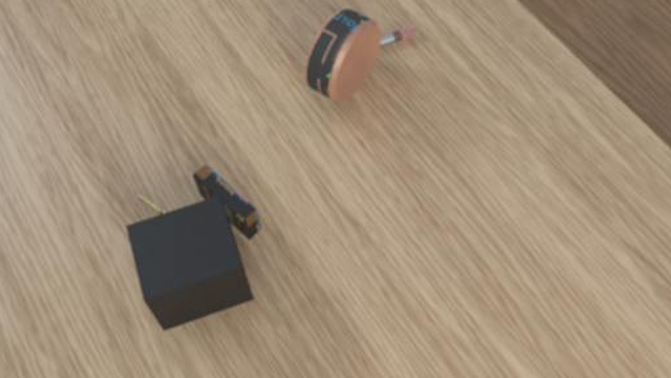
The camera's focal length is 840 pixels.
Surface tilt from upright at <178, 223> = 90 degrees
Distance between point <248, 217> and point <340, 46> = 17.3 cm
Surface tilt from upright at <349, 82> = 0 degrees
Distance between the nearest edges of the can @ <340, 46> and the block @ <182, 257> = 14.9 cm
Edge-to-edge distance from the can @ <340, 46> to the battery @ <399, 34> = 1.8 cm
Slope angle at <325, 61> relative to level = 49 degrees
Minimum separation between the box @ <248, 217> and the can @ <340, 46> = 12.3 cm
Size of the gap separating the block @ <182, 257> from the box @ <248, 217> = 0.4 cm
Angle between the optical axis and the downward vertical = 30 degrees
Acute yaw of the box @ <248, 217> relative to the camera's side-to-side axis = 45 degrees
